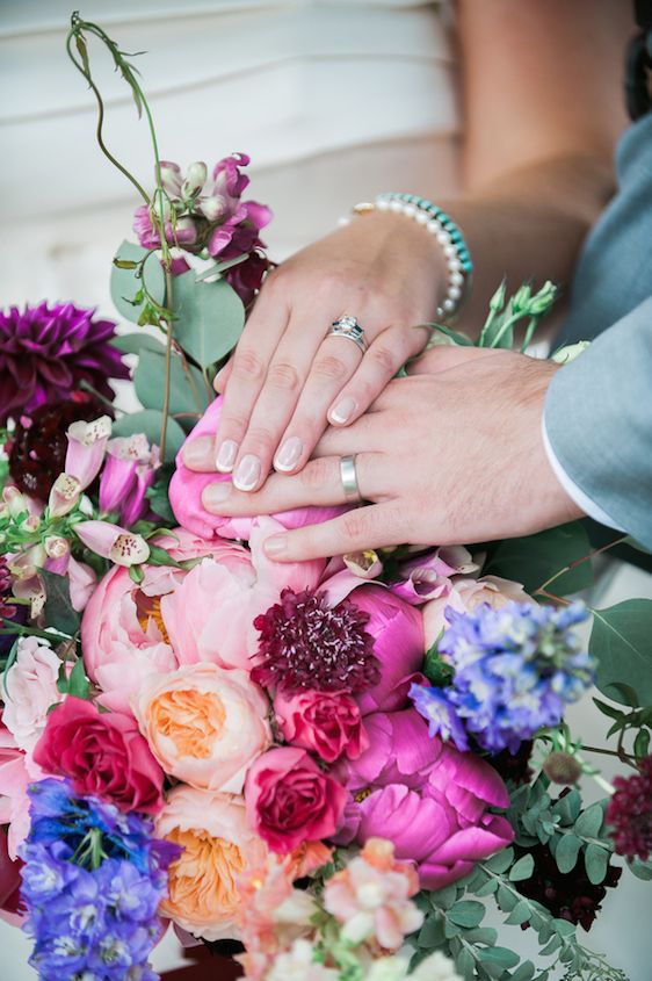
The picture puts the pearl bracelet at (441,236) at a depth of 639 mm.
